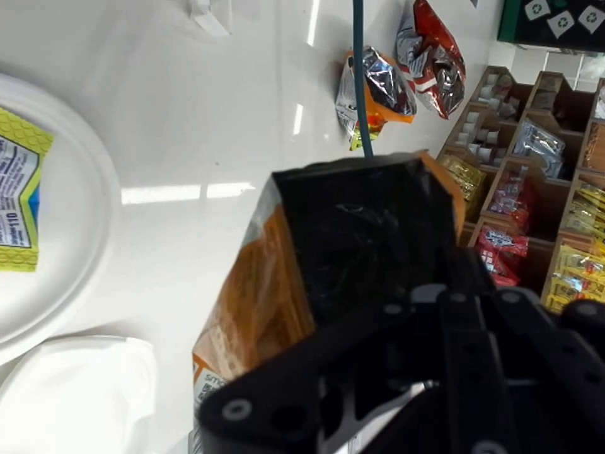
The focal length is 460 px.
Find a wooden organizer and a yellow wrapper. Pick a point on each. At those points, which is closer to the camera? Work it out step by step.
Wooden organizer: at (532, 164), depth: about 92.0 cm
Yellow wrapper: at (2, 188), depth: about 22.6 cm
Comparison: 22.6 < 92.0
Closer: yellow wrapper
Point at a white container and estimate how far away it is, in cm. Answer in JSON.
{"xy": [72, 398], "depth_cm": 29.4}
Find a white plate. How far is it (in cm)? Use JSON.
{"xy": [99, 253], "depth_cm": 28.4}
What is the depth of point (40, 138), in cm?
23.4
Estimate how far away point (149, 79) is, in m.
0.30
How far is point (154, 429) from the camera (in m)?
0.38
